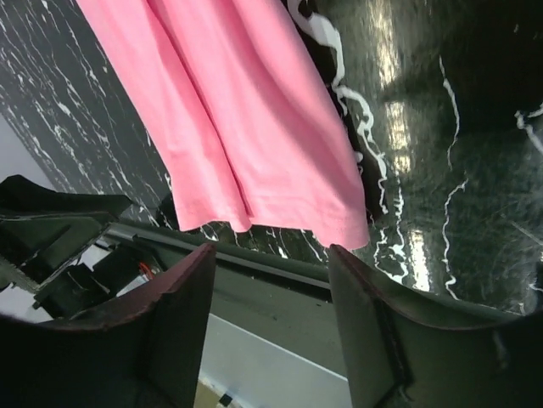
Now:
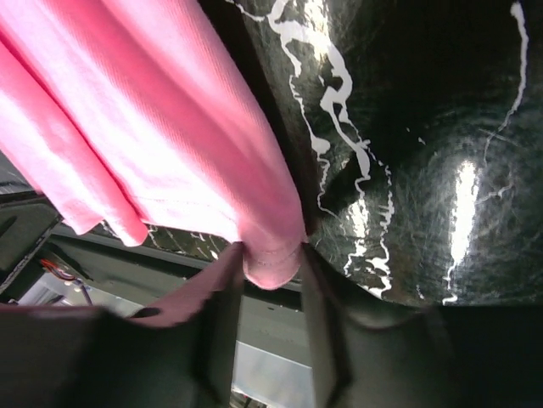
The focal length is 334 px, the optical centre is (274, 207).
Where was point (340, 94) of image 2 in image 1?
[368, 125]
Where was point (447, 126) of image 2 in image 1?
[425, 142]
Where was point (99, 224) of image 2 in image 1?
[198, 227]
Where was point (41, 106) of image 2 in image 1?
[196, 130]
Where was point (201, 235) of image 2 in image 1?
[276, 230]
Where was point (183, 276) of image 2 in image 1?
[252, 276]
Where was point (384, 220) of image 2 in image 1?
[398, 211]
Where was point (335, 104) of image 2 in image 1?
[365, 131]
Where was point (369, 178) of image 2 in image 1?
[386, 178]
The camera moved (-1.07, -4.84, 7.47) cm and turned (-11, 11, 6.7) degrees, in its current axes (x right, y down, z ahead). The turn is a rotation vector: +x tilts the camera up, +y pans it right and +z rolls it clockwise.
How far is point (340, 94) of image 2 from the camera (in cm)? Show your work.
Match in image 1: (368, 125)
Lens distortion: small
Corrected for the turn = (368, 125) rotated by (11, -11, -6.7) degrees = (291, 49)
Disparity in x = 291 - 340 = -49 px
Pixels from centre = 291 - 274 = 17 px
Depth = (focal length * move right - pixels from centre * move ahead) / disparity = (334 * (-1.07) - 17 * 7.47) / (-49) = (-357.38 - 126.99) / (-49) = -484.37 / (-49) = 9.9 cm
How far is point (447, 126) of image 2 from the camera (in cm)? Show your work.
Match in image 1: (425, 142)
Lens distortion: small
Corrected for the turn = (425, 142) rotated by (11, -11, -6.7) degrees = (348, 65)
Disparity in x = 348 - 447 = -99 px
Pixels from centre = 348 - 274 = 74 px
Depth = (focal length * move right - pixels from centre * move ahead) / disparity = (334 * (-1.07) - 74 * 7.47) / (-99) = (-357.38 - 552.78) / (-99) = -910.16 / (-99) = 9.2 cm
